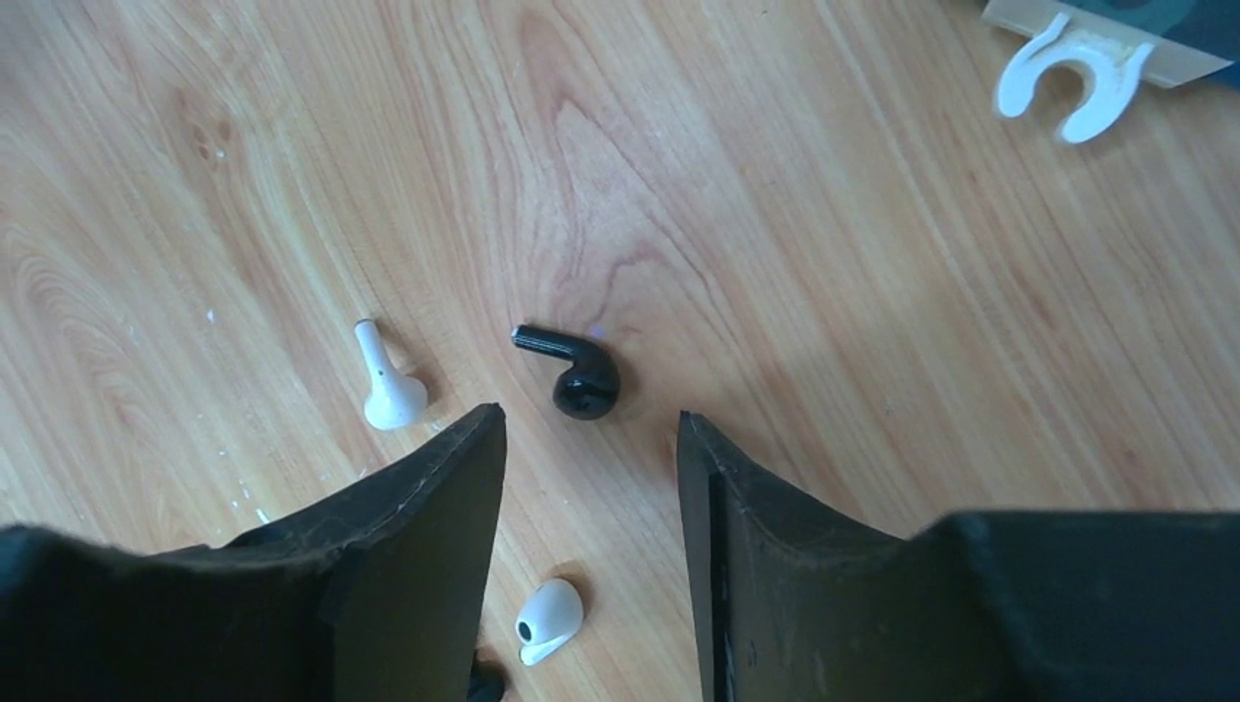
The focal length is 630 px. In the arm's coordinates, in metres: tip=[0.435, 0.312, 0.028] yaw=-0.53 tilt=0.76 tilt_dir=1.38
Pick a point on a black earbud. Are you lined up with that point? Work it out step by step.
Black earbud: pixel (578, 378)
Spot straight below the gripper: (593, 419)
Offset right in the picture ~ -0.002 m
Offset up in the picture ~ 0.010 m
Picture right, in the arm's axes = (cos(yaw), sin(yaw)) = (cos(-0.53), sin(-0.53)) = (0.863, -0.506)
Picture up, in the arm's axes = (-sin(yaw), cos(yaw)) = (0.506, 0.863)
Move = offset right * picture right + offset up * picture up = -0.002 * (0.863, -0.506) + 0.010 * (0.506, 0.863) = (0.003, 0.010) m
Goal = tip + move = (0.435, 0.312) + (0.003, 0.010) = (0.438, 0.322) m
Distance to move = sqrt(0.003**2 + 0.010**2) = 0.010 m
Lined up (within 0.02 m)? 0.010 < 0.02, so yes
